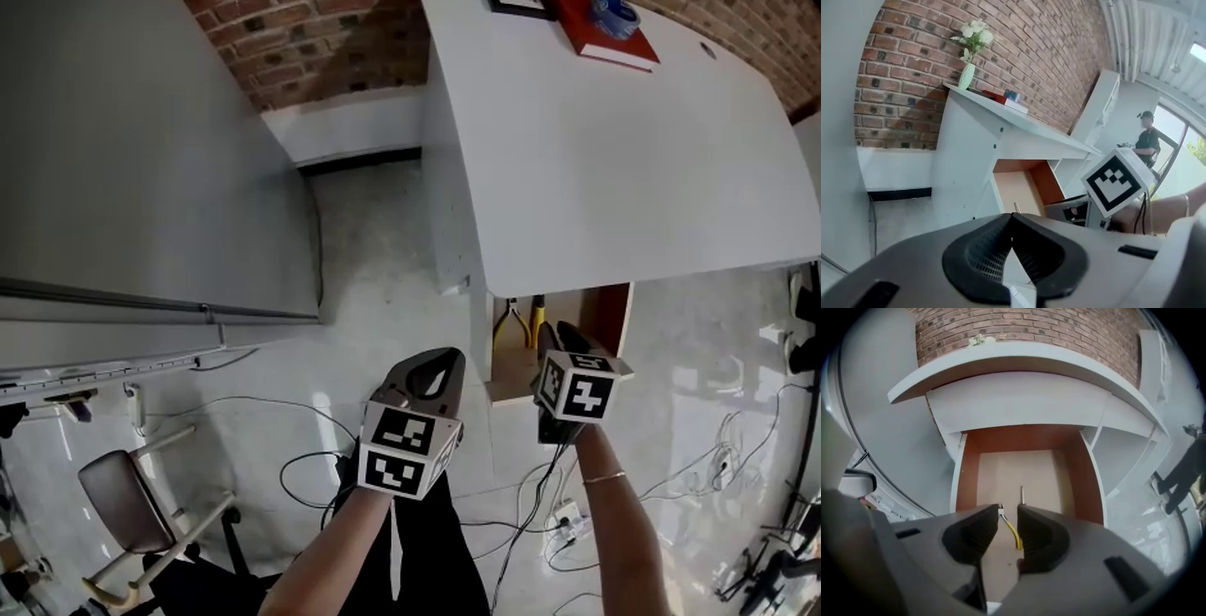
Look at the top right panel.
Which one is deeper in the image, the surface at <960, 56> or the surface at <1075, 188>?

the surface at <1075, 188>

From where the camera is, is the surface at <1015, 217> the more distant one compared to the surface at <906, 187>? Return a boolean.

false

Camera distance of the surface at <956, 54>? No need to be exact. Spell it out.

forty-five centimetres

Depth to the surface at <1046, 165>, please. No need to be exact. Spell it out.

forty-six centimetres

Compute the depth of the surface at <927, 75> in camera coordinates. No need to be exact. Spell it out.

forty-two centimetres

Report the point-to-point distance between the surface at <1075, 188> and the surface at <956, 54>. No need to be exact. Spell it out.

one hundred eighty-five centimetres

